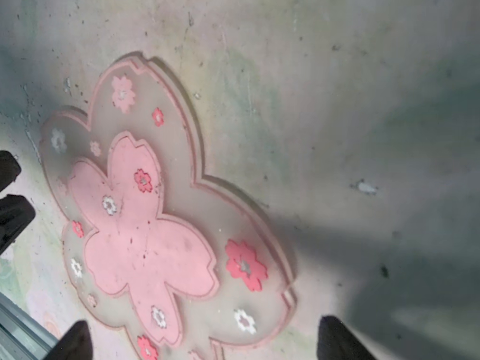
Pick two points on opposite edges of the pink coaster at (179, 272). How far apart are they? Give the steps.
Actual span: about 12.3 cm
Edges: (76, 111), (227, 345)
Apparent span = sqrt((227 - 76)^2 + (345 - 111)^2) = 278 px
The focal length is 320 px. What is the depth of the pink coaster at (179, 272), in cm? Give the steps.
Distance = focal length * actual span / apparent span = 320 * 12.3 / 278 = 14.2 cm
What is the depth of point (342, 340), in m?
0.08
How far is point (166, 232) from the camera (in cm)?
14.0
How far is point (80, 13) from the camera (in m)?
0.14
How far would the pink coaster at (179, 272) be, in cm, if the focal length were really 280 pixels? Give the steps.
Distance = focal length * actual span / apparent span = 280 * 12.3 / 278 = 12.4 cm
